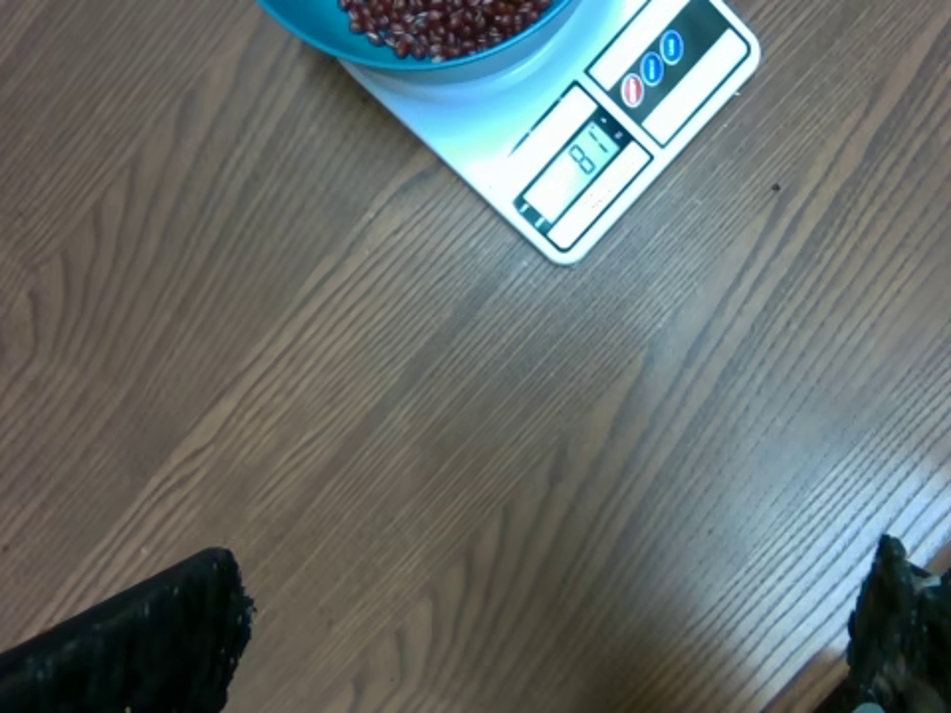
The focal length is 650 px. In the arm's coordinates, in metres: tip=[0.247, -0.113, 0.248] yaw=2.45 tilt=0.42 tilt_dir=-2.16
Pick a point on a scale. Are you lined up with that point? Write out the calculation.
Scale: pixel (561, 121)
Spot straight below the gripper: (581, 403)
Gap right in the image ≈ -0.011 m
Gap up in the image ≈ 0.145 m
Image right, in the arm's axes = (cos(yaw), sin(yaw)) = (cos(2.45), sin(2.45)) = (-0.770, 0.638)
Image up, in the arm's axes = (-sin(yaw), cos(yaw)) = (-0.638, -0.770)
Move = gap right × image right + gap up × image up = -0.011 × (-0.770, 0.638) + 0.145 × (-0.638, -0.770) = (-0.084, -0.119) m
Goal = tip + move = (0.247, -0.113) + (-0.084, -0.119) = (0.163, -0.232) m
Distance to move = √((-0.084)² + (-0.119)²) = 0.146 m
Lined up (within 0.02 m)? 0.146 ≥ 0.02, so no
